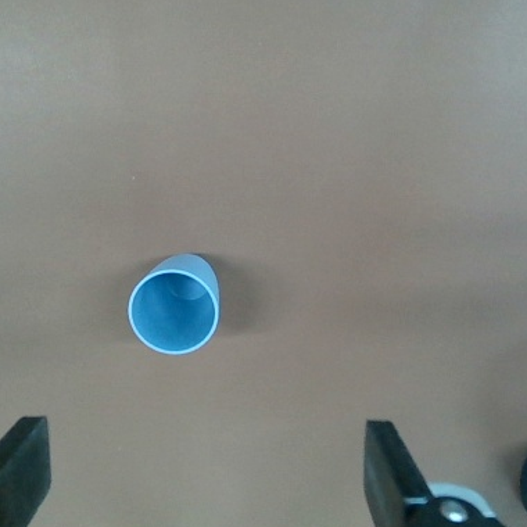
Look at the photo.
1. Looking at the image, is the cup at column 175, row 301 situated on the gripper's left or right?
left
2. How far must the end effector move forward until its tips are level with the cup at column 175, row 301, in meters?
0.401
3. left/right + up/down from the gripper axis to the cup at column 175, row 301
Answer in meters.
left: 0.062 / down: 0.054
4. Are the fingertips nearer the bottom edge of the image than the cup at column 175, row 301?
yes
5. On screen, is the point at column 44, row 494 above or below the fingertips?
below
